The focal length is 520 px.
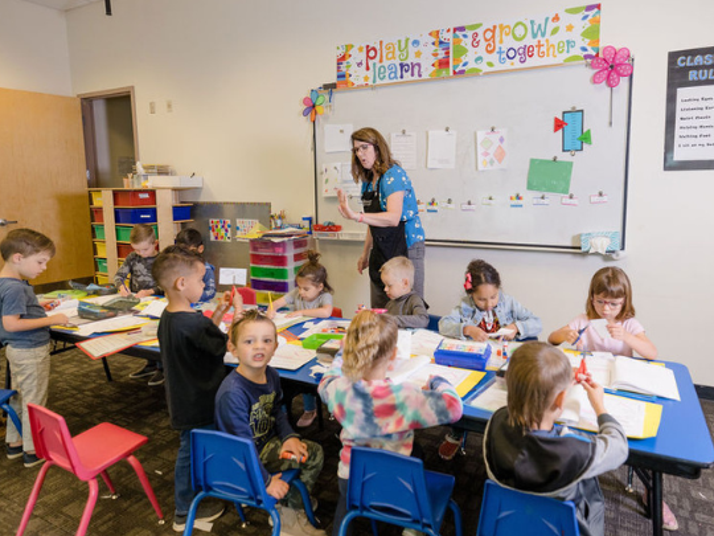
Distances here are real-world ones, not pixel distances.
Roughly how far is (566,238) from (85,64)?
5.12m

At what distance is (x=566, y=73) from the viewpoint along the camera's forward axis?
3.21 metres

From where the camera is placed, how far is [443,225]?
12.4ft

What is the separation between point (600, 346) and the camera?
7.02ft

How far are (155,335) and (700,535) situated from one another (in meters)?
2.31

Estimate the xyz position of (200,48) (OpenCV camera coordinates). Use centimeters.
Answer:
(-142, -199, 467)

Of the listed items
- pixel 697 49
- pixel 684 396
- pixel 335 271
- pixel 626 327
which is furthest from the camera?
pixel 335 271

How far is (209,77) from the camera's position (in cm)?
467

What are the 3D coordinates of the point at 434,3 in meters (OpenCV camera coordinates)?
(0.53, -1.82, 3.57)

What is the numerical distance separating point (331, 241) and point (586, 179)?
77.5 inches

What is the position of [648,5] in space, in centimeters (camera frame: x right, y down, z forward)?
(167, -150, 298)

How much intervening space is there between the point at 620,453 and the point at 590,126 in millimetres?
2468

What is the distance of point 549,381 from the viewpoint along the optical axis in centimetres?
123

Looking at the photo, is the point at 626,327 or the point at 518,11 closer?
the point at 626,327

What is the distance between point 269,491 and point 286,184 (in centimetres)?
315

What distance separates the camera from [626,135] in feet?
10.3

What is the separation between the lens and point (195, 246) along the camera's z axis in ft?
11.8

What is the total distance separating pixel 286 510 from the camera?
6.19 feet

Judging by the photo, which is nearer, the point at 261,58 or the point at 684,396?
the point at 684,396

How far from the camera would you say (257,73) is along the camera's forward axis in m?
4.40

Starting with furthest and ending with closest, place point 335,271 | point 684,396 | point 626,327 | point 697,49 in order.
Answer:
point 335,271, point 697,49, point 626,327, point 684,396

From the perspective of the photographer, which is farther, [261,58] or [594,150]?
[261,58]

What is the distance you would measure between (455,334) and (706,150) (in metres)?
1.96
